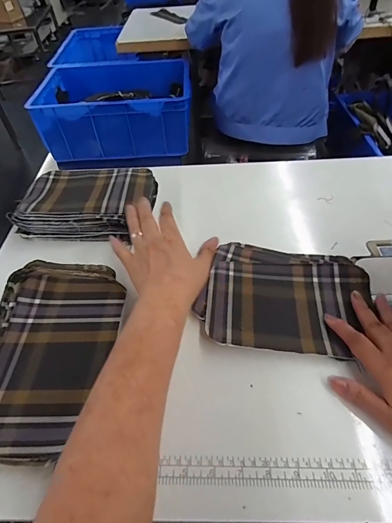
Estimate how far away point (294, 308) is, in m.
0.39
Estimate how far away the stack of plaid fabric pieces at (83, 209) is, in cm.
51.8
